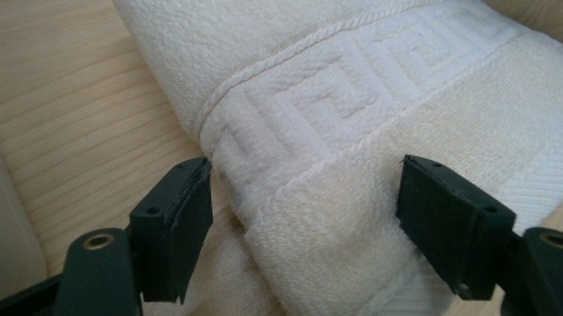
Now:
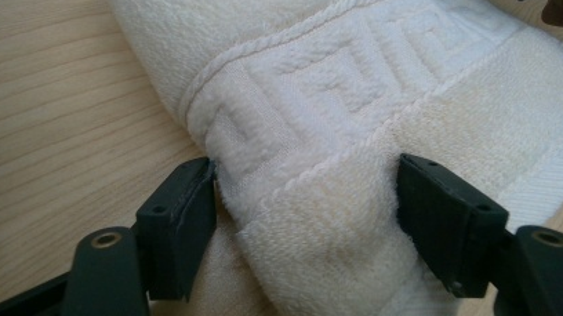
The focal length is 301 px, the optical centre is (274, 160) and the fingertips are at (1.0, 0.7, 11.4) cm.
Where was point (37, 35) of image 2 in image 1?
[80, 75]
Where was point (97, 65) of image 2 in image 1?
[129, 96]
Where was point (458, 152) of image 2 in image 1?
[455, 149]
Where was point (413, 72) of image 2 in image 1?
[401, 84]
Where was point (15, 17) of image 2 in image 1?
[62, 62]
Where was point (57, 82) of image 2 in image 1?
[97, 113]
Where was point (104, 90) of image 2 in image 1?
[135, 118]
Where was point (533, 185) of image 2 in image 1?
[532, 180]
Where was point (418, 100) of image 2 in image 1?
[408, 106]
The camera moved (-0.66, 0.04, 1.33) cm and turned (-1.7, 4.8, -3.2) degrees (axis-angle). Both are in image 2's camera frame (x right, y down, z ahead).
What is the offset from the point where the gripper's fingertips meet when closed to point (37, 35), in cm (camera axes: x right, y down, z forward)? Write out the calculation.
Same point in image 1: (80, 75)
Lens distortion: small
Corrected for the turn = (80, 75) rotated by (1.7, -4.8, 3.2) degrees = (46, 48)
Shift in y = 48 - 35 = 13 px
Pixels from centre = 48 - 160 = -112 px
Depth = (focal length × move down - pixels from centre × move ahead) / shift = (301 × 0.04 - (-112) × 1.33) / 13 = (12.04 - (-148.96)) / 13 = 161 / 13 = 12.4 cm
Right of the camera = (x - centre x) × depth / focal length = (37 - 274) × 12.4 / 301 = -9.8 cm
Down from the camera = (y - centre y) × depth / focal length = (35 - 160) × 12.4 / 301 = -5.1 cm
Offset = (right, down, depth) - fingertips = (-9.8, -5.1, 12.4) - (1.0, 0.7, 11.4) = (-10.8, -5.8, 1.0) cm
Between the fingers? no
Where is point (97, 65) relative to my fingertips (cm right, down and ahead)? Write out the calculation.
Same point in image 1: (129, 96)
Lens distortion: small
Corrected for the turn = (129, 96) rotated by (1.7, -4.8, 3.2) degrees = (100, 74)
Shift in y = 74 - 65 = 9 px, too small to triangulate
Depth by eye ≈ 12.7 cm
Right of the camera = (x - centre x) × depth / focal length = (97 - 274) × 12.7 / 301 = -7.5 cm
Down from the camera = (y - centre y) × depth / focal length = (65 - 160) × 12.7 / 301 = -4.0 cm
Offset = (right, down, depth) - fingertips = (-7.5, -4.0, 12.7) - (1.0, 0.7, 11.4) = (-8.5, -4.7, 1.3) cm
Between the fingers? no
